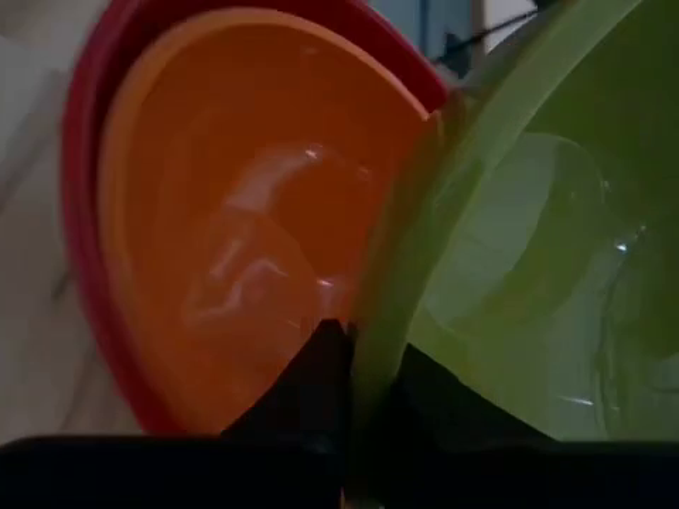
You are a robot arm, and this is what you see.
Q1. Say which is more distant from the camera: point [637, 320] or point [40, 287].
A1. Point [40, 287]

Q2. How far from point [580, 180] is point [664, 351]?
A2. 67 mm

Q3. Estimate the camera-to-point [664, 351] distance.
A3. 162 mm

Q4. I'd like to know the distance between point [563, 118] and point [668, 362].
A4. 92 mm

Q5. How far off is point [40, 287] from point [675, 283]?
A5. 241 mm

